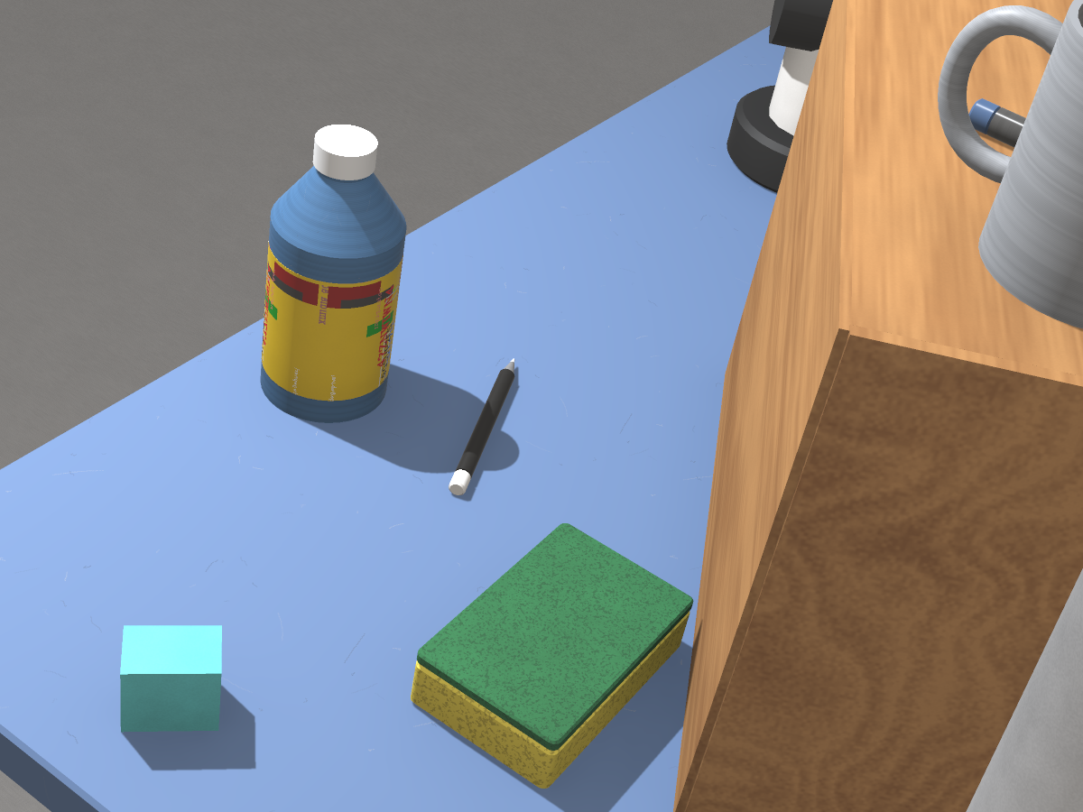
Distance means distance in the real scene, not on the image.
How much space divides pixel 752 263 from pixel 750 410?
30.3 centimetres

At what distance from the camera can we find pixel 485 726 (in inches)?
26.54

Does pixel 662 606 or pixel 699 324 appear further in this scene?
pixel 699 324

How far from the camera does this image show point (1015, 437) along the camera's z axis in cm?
52.3

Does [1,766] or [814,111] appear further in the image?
[814,111]

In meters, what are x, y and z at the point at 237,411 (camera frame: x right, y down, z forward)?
(-0.157, 0.003, 0.830)

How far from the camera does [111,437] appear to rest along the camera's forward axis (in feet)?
2.62

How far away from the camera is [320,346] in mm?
803

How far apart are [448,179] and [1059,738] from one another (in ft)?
7.55

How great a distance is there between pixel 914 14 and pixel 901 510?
27.1cm

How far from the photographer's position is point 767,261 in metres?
0.81

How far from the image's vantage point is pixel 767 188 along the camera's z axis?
43.07 inches

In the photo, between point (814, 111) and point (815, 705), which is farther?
point (814, 111)

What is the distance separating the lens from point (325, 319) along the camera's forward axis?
0.79 m

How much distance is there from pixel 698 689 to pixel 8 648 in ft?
0.97

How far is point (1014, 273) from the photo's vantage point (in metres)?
0.54

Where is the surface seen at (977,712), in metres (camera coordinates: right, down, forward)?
(0.163, 0.114, 0.601)

